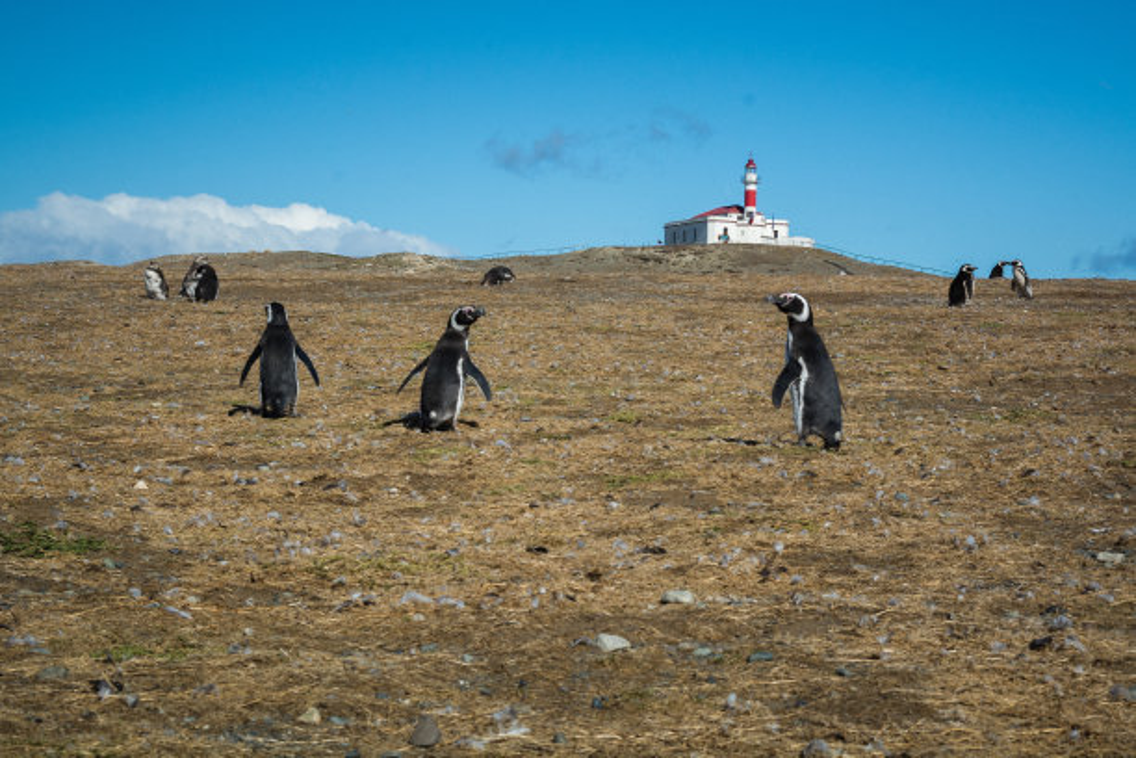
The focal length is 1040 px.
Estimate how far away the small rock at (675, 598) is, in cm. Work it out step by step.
Opposite edges: (660, 597), (695, 598)
Physical size ~ 25.4 cm
Apparent size = sqrt((695 - 660)**2 + (598 - 597)**2) = 35 px
Distance = focal length * physical size / apparent size = 1040 * 25.4 / 35 = 754.7 cm
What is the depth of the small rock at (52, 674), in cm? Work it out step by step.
Opposite edges: (36, 673), (68, 673)
Physical size ~ 17.6 cm
Apparent size = 68 - 36 = 32 px
Distance = focal length * physical size / apparent size = 1040 * 17.6 / 32 = 572.0 cm
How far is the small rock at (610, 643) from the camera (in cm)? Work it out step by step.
Opposite edges: (594, 643), (630, 643)
Physical size ~ 22.6 cm
Apparent size = 630 - 594 = 36 px
Distance = focal length * physical size / apparent size = 1040 * 22.6 / 36 = 652.9 cm
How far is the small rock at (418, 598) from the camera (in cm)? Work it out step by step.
Opposite edges: (400, 599), (433, 601)
Physical size ~ 24.0 cm
Apparent size = sqrt((433 - 400)**2 + (601 - 599)**2) = 33 px
Distance = focal length * physical size / apparent size = 1040 * 24.0 / 33 = 756.4 cm
